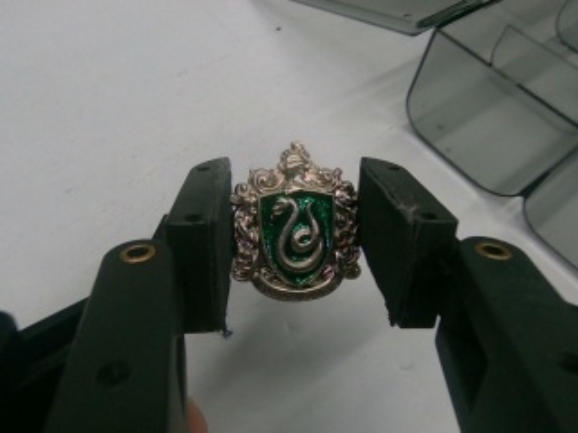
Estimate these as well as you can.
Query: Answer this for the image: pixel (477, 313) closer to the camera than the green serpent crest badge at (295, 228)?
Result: Yes
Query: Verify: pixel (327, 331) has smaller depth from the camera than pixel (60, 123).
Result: Yes
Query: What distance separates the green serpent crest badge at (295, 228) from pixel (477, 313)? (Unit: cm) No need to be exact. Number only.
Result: 4
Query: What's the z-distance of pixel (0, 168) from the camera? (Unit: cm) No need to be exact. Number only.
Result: 14
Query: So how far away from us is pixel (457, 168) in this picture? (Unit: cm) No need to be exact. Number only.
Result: 17
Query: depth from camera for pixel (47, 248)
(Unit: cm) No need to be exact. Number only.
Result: 13
